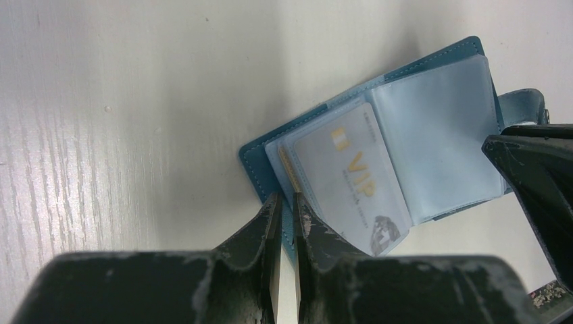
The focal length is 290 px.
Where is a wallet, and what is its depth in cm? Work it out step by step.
Pixel: (378, 154)
Edge pixels: (368, 82), (437, 219)
Size in the image = sqrt((437 - 368)^2 + (219 - 82)^2) = 153 px
Physical size: about 9.8 cm
Distance = focal length * physical size / size in the image = 290 * 9.8 / 153 = 18.6 cm
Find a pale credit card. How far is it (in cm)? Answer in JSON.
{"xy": [342, 158], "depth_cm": 16.0}
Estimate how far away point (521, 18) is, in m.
0.26
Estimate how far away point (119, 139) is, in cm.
12.4
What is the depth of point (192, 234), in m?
0.14
